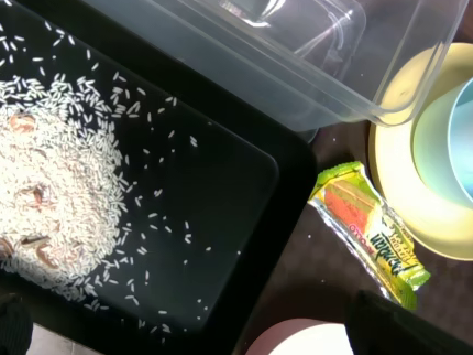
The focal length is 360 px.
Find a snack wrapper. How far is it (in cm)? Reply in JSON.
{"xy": [354, 211], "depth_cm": 29.5}
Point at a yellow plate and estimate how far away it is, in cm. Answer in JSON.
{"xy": [460, 233], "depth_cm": 31.7}
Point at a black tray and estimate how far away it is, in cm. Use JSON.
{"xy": [238, 182], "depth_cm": 28.1}
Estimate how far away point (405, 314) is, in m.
0.077
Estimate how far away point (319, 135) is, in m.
0.296
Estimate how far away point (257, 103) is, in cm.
25.6
